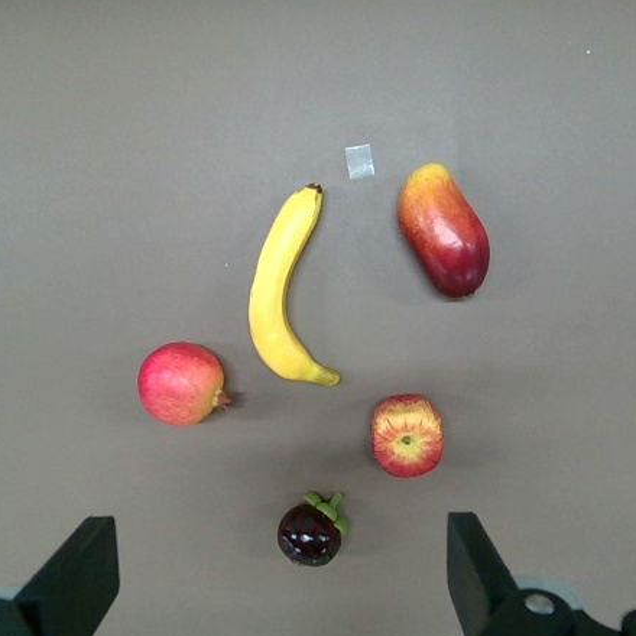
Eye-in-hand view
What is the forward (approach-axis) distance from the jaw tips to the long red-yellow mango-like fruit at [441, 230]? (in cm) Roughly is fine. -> Approximately 32 centimeters.
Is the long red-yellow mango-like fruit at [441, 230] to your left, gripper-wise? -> Nope.
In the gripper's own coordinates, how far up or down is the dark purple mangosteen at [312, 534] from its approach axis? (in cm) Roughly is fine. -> 17 centimeters down.
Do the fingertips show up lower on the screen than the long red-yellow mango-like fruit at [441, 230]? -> Yep.
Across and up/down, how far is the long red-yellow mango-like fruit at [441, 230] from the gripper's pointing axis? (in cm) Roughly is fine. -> 11 centimeters right, then 11 centimeters up.
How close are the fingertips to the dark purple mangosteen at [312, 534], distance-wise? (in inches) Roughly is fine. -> Approximately 15 inches.
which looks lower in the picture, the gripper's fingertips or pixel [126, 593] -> Pixel [126, 593].
